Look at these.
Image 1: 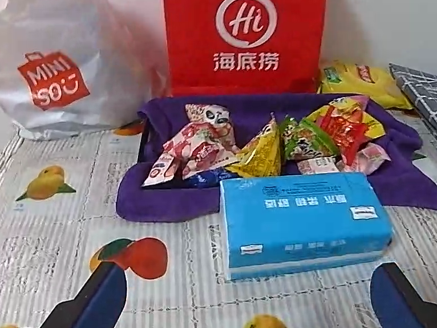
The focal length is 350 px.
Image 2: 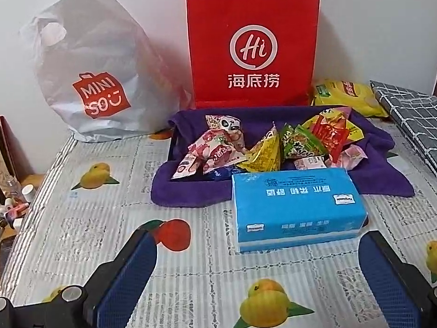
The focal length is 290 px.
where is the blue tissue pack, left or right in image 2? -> right
